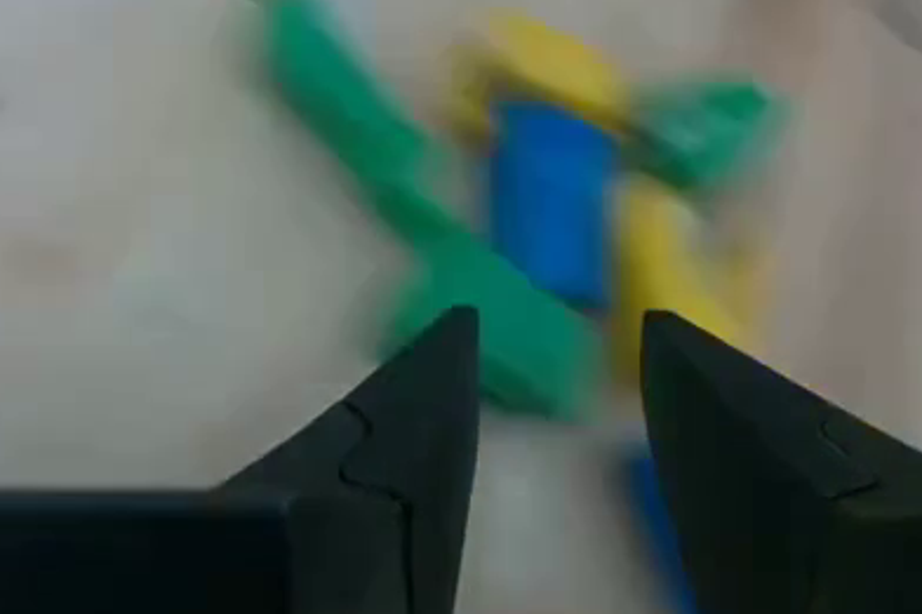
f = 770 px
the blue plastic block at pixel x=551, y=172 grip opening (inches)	1
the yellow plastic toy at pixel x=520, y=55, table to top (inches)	1
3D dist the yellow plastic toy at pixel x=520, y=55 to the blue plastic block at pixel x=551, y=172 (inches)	1
